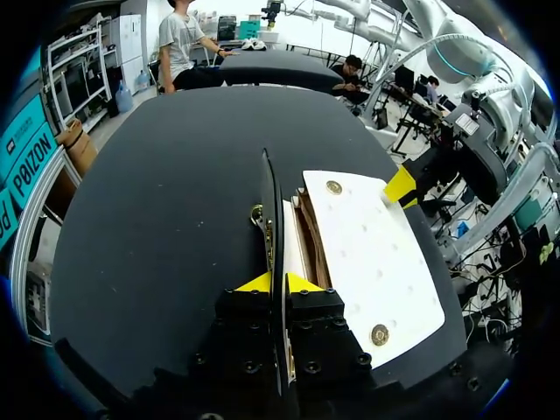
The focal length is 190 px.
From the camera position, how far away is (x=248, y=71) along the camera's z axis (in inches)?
30.84

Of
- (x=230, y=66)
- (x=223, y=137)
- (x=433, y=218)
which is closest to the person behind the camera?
(x=223, y=137)

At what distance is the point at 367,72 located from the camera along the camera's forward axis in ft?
11.268

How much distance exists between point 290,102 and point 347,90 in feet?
6.952

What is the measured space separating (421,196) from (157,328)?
35.4 centimetres

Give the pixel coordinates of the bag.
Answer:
(367, 254)

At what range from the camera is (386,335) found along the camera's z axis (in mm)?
106

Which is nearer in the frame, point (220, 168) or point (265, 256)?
point (265, 256)

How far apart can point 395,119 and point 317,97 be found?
328.5 centimetres

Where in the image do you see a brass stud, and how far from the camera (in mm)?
(332, 185), 203 mm

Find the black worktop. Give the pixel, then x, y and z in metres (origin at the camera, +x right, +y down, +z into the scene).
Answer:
[158,193], at (-0.183, -0.022, 0.238)

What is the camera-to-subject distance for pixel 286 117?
0.412m

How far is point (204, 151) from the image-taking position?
30.3 centimetres

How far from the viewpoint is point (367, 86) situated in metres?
3.582

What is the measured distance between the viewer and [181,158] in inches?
11.31

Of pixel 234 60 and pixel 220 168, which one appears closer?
pixel 220 168

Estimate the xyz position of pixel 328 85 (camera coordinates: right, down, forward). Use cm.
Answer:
(29.0, -73.2, 89.8)

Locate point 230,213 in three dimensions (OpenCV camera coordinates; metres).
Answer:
(-0.064, 0.007, 0.235)

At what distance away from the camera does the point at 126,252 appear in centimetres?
17.7

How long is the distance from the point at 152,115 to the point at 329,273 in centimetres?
56.4
